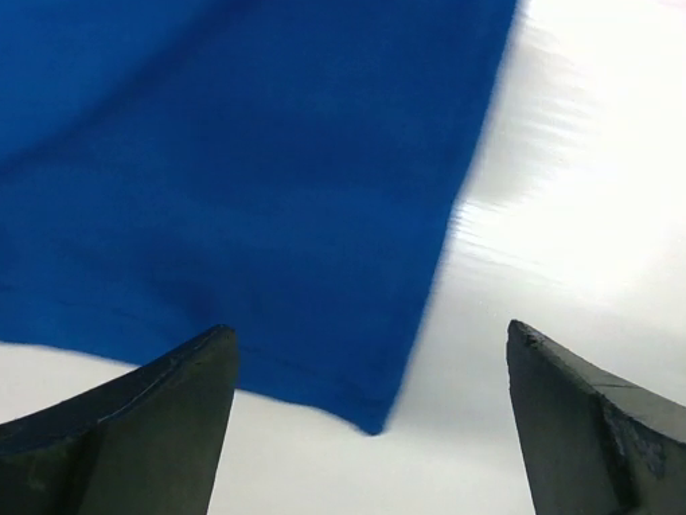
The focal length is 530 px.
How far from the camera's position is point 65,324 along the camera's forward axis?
231 mm

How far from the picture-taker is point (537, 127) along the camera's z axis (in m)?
0.168

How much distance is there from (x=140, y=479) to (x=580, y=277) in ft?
0.534

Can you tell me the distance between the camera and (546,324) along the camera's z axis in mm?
203

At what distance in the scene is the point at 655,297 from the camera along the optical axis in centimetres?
19.1

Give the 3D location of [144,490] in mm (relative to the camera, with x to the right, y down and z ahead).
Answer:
(-34, 40, 91)

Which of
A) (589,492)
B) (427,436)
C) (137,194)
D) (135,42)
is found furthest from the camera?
(427,436)

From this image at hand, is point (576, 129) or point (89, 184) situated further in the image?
point (89, 184)

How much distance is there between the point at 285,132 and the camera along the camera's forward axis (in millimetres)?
179

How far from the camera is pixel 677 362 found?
0.202 m

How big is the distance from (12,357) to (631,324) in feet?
0.898

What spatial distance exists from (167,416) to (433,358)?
0.455ft

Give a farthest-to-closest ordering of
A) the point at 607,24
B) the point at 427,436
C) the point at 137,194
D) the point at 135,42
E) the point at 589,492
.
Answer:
the point at 427,436, the point at 137,194, the point at 135,42, the point at 607,24, the point at 589,492

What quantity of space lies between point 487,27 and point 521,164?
45 mm

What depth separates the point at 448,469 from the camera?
0.249 metres

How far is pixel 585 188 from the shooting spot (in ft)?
0.574

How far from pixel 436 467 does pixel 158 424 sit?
0.612 feet

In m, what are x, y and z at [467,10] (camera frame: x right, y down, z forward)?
(0.036, -0.072, 0.153)

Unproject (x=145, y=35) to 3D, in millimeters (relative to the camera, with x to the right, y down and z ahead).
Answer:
(-62, -70, 170)

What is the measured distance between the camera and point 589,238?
0.183 meters

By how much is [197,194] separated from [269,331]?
0.064 m

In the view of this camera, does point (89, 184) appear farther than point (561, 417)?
Yes

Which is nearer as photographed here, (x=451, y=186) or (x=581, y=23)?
(x=581, y=23)
